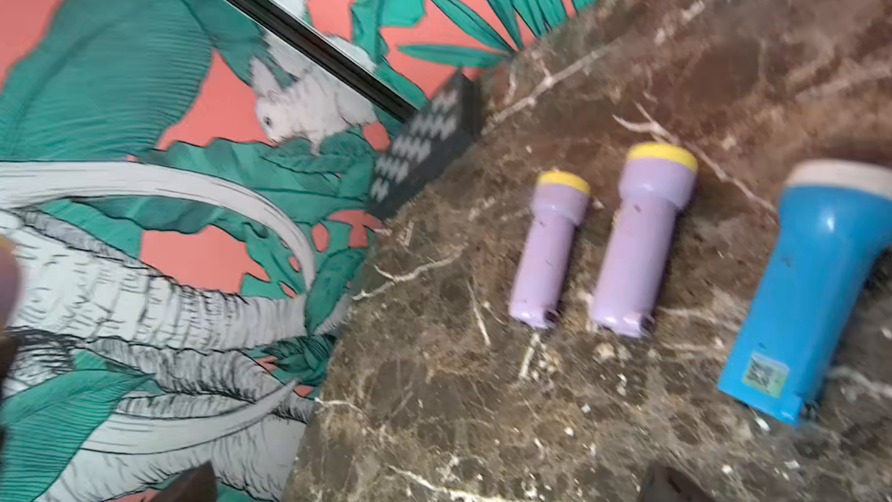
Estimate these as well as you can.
(1) To approach the lilac flashlight at (661,168) from its side facing toward the gripper, should you come in from the right or left, in the camera's view?
[1] left
[2] right
Solution: [1]
(2) If the blue flashlight at (846,210) stays put and the lilac flashlight at (661,168) is nudged so they touch, which way is the lilac flashlight at (661,168) nudged, left or right, as the camera sees it?
[1] right
[2] left
Solution: [1]
(3) Turning the image 90 degrees clockwise, in which half would the blue flashlight at (846,210) land, top or bottom?
[1] top
[2] bottom
Solution: [2]
